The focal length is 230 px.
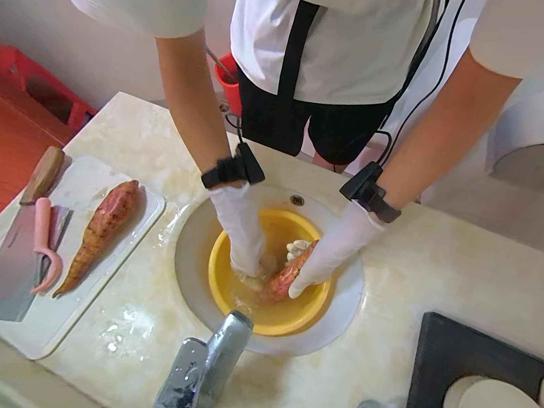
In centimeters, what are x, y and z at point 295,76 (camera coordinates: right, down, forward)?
(4.0, -22.0, 39.3)

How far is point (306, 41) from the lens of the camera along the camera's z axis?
335 mm

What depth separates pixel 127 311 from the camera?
354 millimetres

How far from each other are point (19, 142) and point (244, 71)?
1208 millimetres

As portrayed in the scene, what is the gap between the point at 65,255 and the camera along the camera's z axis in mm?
379

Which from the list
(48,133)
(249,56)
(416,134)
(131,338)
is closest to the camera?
(416,134)

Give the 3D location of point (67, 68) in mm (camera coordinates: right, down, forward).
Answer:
(-1079, -716, 1205)

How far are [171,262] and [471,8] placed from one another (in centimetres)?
69.1

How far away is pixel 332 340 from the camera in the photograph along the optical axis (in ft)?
1.13

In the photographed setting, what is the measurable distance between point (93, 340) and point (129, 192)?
22.6 cm

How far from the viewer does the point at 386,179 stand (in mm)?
312

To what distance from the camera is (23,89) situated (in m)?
1.04

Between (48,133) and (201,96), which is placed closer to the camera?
(201,96)

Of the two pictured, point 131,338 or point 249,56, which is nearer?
point 131,338

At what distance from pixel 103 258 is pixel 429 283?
52.7 centimetres

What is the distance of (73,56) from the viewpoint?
1242 mm

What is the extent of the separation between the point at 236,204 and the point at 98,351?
0.29 m

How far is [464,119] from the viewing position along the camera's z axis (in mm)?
255

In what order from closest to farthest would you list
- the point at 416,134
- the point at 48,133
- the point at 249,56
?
the point at 416,134, the point at 249,56, the point at 48,133

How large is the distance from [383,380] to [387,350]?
0.04 meters

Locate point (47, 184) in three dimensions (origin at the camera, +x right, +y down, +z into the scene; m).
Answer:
(-0.408, -0.035, 0.416)

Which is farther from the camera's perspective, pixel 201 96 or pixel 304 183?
pixel 304 183

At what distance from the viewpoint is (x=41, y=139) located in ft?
3.83
